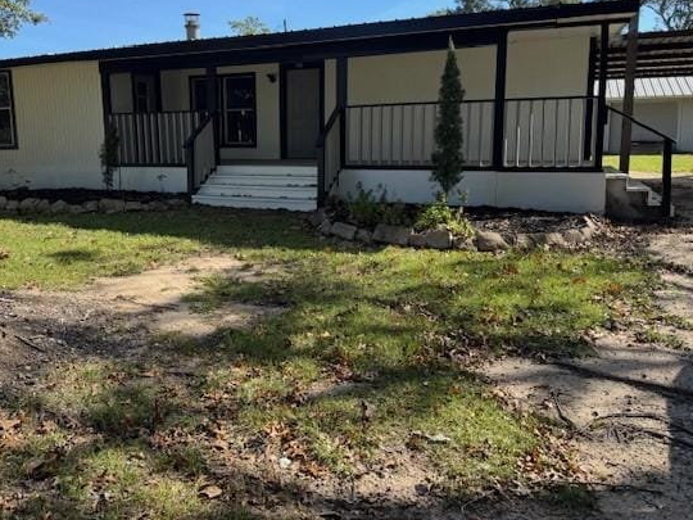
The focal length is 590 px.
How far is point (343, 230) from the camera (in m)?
7.430
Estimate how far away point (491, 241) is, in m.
6.598
